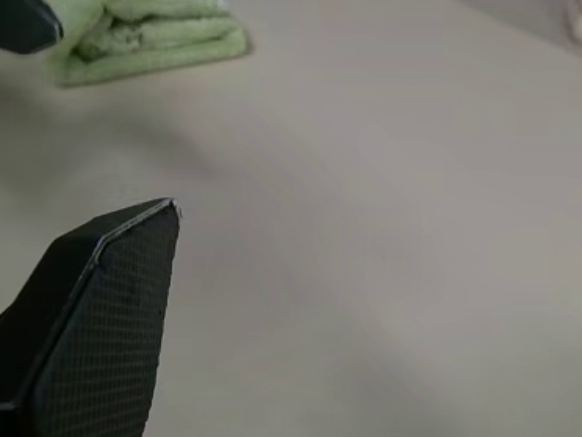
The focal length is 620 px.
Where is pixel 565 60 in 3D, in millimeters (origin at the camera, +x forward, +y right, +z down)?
(491, 228, -131)

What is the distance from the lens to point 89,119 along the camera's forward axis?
393mm

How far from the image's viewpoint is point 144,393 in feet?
0.279

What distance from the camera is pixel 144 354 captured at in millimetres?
85

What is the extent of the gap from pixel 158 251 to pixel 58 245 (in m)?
0.019

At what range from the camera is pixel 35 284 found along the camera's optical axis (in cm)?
7.1

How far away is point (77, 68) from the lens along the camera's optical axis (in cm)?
42.5

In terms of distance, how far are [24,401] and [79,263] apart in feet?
0.059

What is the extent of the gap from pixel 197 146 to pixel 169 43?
0.121 metres

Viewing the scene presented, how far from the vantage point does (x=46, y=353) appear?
62 mm

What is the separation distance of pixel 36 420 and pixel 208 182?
27.8cm

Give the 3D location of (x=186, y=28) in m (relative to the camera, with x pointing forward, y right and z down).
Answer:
(0.452, -0.075, -0.139)

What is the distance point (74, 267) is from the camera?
7.2 cm

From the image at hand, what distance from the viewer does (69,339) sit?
0.215ft

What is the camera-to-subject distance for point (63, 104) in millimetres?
411

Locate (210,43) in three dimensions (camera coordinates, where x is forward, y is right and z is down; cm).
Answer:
(46.1, -5.9, -13.1)
